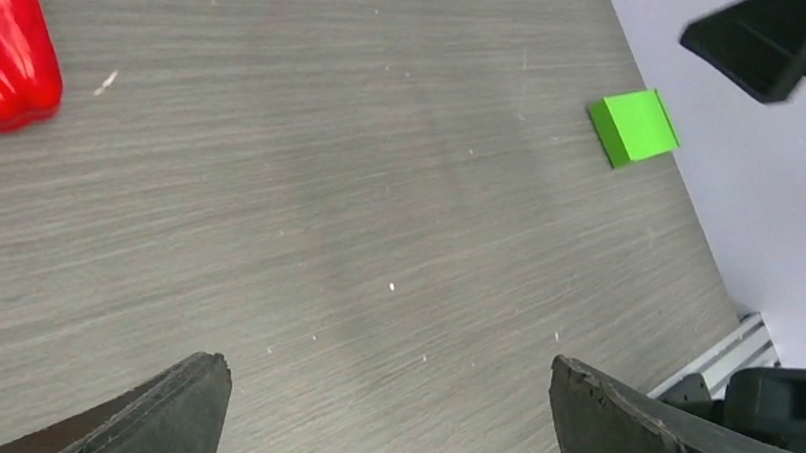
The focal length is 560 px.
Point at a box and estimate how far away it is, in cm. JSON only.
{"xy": [633, 125], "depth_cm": 65.3}
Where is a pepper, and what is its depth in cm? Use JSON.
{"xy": [4, 79], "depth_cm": 27.9}
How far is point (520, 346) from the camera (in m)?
0.499
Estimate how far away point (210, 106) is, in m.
0.389
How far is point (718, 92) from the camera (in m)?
0.715
